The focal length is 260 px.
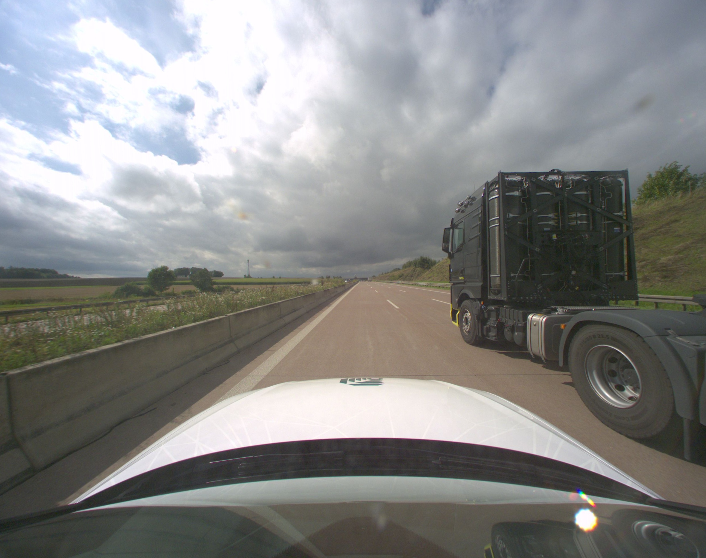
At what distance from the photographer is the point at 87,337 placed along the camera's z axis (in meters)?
3.09

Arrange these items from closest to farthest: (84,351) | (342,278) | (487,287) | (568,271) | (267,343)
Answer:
(84,351), (568,271), (487,287), (267,343), (342,278)

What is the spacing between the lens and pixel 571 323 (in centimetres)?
334

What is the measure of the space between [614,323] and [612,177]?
7.33 feet

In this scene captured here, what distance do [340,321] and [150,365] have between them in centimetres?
654

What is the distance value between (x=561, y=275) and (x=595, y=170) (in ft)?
5.19

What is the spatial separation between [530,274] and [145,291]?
8679 centimetres

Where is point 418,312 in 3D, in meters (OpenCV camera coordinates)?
(2.73, 1.57, 11.87)

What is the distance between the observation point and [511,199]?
448cm

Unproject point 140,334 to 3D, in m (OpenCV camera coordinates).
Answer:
(-3.03, 0.78, 3.67)

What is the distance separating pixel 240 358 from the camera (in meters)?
5.29

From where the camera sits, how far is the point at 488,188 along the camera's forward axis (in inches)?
205

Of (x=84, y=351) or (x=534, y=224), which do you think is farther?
(x=534, y=224)

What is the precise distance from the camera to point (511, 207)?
4.45 meters

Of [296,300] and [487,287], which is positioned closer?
[487,287]

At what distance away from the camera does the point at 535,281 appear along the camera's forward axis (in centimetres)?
385

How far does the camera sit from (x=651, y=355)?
2.36m

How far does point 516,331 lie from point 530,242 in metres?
1.52

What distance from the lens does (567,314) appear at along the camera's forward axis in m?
3.94

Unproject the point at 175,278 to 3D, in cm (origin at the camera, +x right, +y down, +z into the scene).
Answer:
(-4438, 19, 6438)

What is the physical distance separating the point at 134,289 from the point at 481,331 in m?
84.8

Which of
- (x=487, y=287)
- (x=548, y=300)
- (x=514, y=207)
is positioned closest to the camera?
(x=548, y=300)
